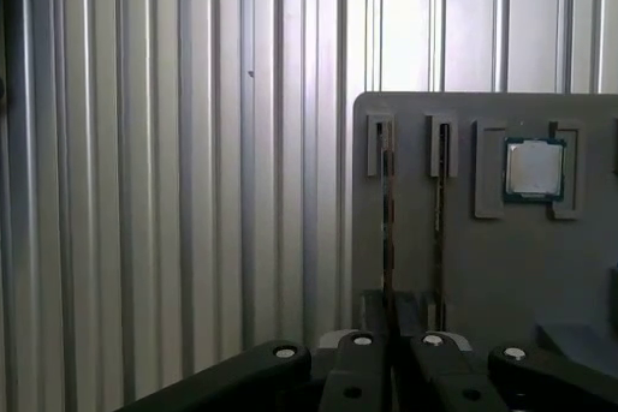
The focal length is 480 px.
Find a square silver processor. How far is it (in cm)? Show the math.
Pixel: (535, 160)
Opposite edges: (533, 198), (535, 140)
Apparent size = sqrt((535 - 533)^2 + (198 - 140)^2) = 58 px
Actual size ≈ 3.5 cm
Distance = focal length * actual size / apparent size = 480 * 3.5 / 58 = 29.0 cm
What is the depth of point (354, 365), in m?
0.102
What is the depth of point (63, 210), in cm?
30.5
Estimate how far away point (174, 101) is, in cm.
29.7
